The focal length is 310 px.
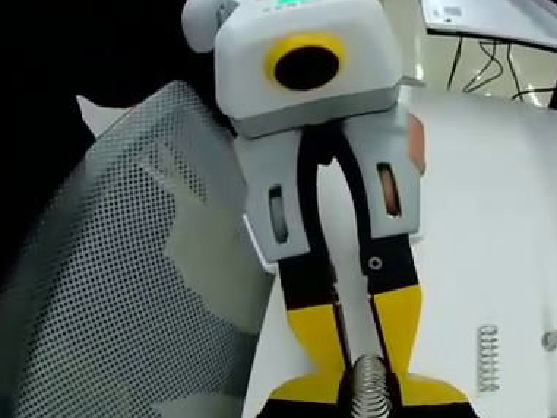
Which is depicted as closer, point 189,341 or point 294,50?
point 294,50

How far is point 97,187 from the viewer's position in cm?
18.4

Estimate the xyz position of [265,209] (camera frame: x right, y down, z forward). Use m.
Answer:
(-0.006, 0.000, 0.139)

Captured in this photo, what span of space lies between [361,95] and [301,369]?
19.4 centimetres

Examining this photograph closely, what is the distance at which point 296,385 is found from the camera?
0.302 ft

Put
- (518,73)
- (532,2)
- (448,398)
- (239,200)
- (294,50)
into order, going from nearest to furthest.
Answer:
1. (448,398)
2. (294,50)
3. (239,200)
4. (532,2)
5. (518,73)

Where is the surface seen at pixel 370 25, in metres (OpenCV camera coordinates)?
(0.025, -0.060, 0.084)

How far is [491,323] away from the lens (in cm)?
19.0

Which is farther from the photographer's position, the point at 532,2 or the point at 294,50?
the point at 532,2

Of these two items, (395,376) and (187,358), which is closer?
(395,376)

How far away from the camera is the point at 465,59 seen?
1.931 metres

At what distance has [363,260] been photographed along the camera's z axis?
0.125m

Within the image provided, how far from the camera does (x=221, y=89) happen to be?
0.112 meters

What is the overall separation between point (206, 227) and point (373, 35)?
198 millimetres

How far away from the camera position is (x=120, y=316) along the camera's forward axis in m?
0.182

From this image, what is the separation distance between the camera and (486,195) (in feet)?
0.892

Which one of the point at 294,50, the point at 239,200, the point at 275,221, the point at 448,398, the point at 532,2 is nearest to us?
the point at 448,398

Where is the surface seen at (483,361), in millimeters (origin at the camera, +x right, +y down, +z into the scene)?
(148, 115, 174)

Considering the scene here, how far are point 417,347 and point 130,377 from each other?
213 mm

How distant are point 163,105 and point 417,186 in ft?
0.619

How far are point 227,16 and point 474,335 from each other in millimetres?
257

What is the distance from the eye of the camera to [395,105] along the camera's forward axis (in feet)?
0.439

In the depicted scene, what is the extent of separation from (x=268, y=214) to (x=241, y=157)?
3.1 cm
